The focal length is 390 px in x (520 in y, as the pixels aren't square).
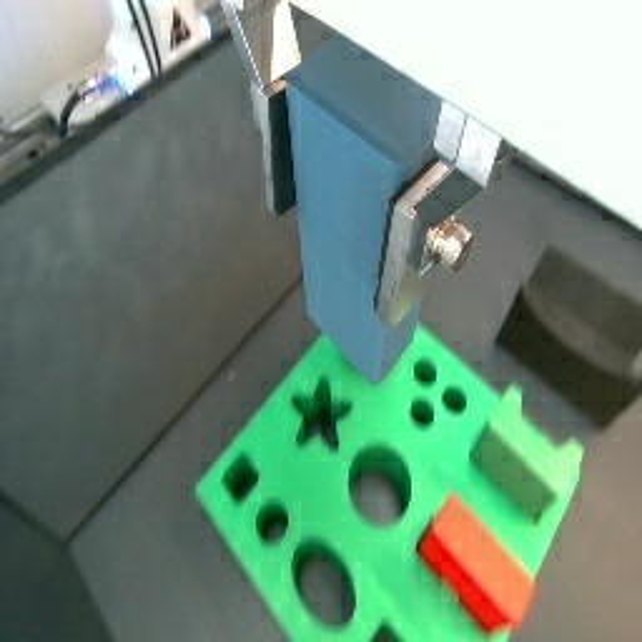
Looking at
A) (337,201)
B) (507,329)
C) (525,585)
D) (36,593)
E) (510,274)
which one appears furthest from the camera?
(510,274)

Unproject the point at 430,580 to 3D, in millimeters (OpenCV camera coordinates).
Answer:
(88, 145, 293)

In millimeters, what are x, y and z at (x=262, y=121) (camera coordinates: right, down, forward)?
(-18, -53, 137)

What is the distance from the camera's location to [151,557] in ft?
1.165

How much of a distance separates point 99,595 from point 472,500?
1.076 ft

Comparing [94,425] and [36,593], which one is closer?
[36,593]

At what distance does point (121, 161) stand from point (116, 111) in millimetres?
35

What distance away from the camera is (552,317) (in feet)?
1.438

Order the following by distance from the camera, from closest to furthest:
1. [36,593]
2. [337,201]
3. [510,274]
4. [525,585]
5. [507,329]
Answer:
[337,201], [525,585], [36,593], [507,329], [510,274]

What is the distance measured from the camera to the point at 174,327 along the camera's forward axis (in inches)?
16.01

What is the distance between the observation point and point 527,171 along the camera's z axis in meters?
0.554

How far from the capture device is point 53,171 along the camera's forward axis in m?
0.347

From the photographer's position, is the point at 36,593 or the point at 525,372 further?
the point at 525,372

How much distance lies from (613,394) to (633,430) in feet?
0.182

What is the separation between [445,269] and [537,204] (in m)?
0.162

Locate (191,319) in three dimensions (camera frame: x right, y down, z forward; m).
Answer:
(-0.129, -0.003, 0.416)

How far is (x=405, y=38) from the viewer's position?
7.8 centimetres

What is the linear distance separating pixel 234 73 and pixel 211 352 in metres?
0.230

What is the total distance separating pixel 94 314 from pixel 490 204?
489mm

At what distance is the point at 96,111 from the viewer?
0.607 metres

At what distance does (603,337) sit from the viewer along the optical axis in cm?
42.4

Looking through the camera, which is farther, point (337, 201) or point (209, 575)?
point (209, 575)

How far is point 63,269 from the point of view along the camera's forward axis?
0.353 metres
